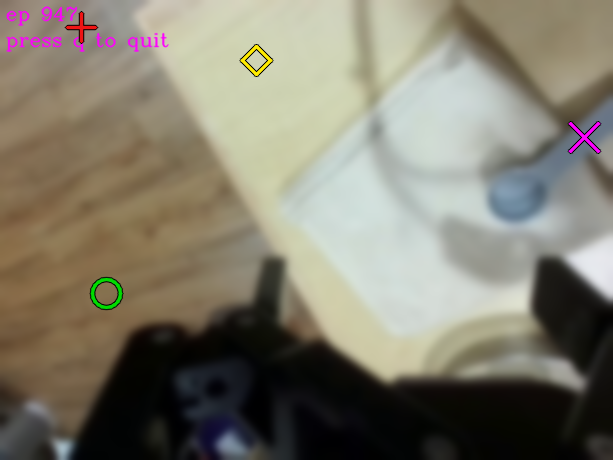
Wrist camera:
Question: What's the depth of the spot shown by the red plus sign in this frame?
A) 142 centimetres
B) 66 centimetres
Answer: A) 142 centimetres

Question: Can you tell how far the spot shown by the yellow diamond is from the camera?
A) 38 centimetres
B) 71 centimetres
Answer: A) 38 centimetres

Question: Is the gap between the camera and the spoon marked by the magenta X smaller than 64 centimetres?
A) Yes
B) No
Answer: A) Yes

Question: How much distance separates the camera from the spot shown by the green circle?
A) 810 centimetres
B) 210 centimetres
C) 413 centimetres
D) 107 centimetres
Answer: B) 210 centimetres

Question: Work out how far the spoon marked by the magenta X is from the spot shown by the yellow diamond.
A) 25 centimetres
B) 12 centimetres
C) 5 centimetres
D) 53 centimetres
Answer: A) 25 centimetres

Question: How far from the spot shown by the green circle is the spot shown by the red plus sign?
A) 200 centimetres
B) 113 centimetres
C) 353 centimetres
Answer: B) 113 centimetres

